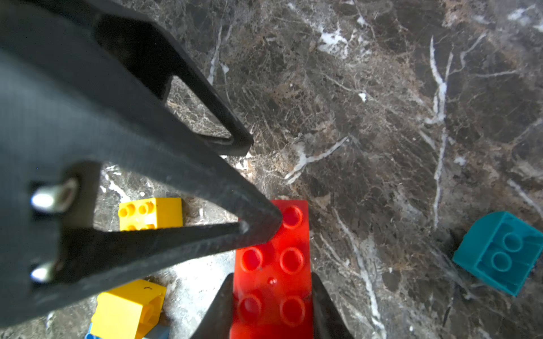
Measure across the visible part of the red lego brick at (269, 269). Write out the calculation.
True size: about 3.0 cm
Edge pixels: (234, 269), (310, 269)
Size in the image = 310 - 234 = 76 px
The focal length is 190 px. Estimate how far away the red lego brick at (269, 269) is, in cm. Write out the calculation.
Distance from the camera = focal length * true size / size in the image = 190 * 3.0 / 76 = 7.5 cm
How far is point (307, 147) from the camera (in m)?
0.184
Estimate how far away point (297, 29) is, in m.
0.197
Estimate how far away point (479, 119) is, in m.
0.173
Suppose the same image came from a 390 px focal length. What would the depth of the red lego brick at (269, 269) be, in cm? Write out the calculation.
Distance from the camera = focal length * true size / size in the image = 390 * 3.0 / 76 = 15.4 cm
